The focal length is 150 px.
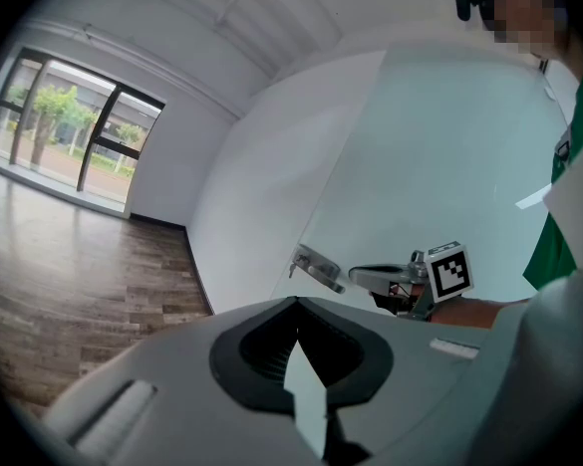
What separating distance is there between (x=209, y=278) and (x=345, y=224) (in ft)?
3.954

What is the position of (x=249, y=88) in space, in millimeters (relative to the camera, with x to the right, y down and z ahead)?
(-686, -2277, 1746)

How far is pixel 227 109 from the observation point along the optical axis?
5.668ft

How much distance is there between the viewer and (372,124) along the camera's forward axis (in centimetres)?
47.7

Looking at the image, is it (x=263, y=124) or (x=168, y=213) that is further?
(x=168, y=213)

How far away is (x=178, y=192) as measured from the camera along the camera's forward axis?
1.920m

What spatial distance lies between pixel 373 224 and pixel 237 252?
824 mm

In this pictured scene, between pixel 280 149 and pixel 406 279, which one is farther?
pixel 280 149

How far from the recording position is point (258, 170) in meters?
1.032

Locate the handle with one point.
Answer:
(316,267)

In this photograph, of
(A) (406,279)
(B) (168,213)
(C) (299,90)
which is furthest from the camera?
(B) (168,213)

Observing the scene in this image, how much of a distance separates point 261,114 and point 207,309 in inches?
78.82

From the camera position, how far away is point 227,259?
104.0 cm

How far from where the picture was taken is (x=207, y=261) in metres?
1.287

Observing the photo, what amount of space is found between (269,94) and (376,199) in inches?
76.74

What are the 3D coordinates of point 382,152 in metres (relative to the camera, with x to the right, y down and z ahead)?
(0.318, -0.280, 0.437)

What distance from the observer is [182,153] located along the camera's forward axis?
5.699ft

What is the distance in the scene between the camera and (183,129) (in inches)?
62.98
